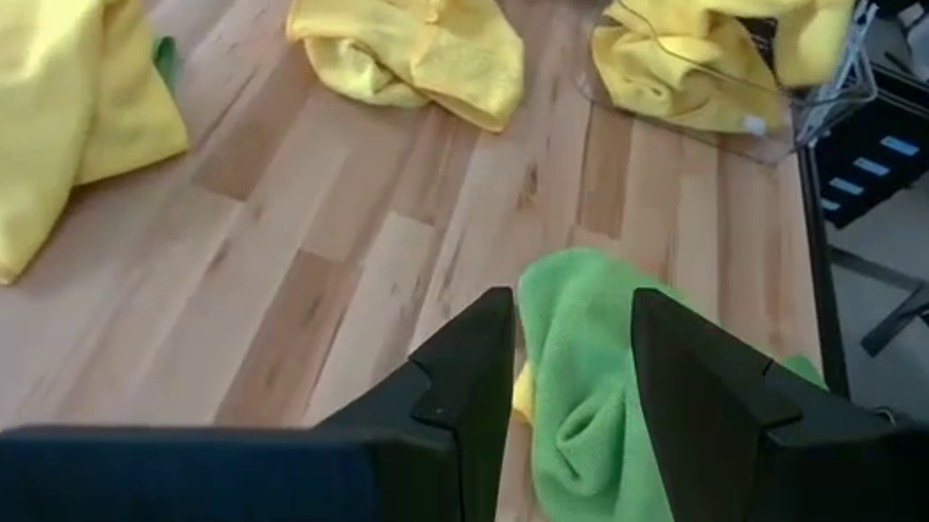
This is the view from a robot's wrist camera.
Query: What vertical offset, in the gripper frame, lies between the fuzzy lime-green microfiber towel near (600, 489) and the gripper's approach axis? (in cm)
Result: Shift 19.3 centimeters down to line up.
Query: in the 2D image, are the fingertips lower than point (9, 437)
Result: No.
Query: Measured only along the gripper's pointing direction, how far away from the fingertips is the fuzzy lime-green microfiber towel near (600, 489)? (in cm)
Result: 14.8 centimeters along the approach axis.
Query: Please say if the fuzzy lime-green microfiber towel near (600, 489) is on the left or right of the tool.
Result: Confirmed: right.
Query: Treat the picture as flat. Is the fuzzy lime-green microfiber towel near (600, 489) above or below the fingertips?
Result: The fuzzy lime-green microfiber towel near (600, 489) appears below the fingertips in the picture.
